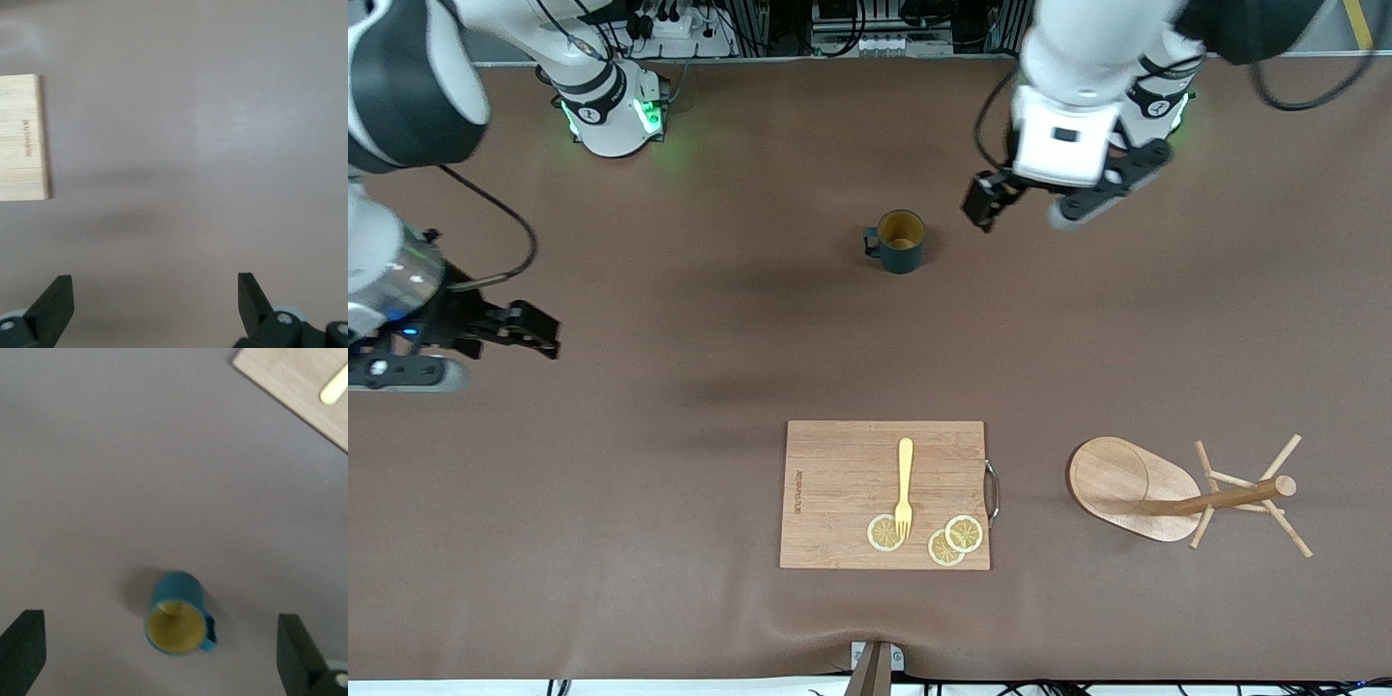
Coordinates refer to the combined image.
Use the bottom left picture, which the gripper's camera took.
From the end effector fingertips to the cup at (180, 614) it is 45 centimeters.
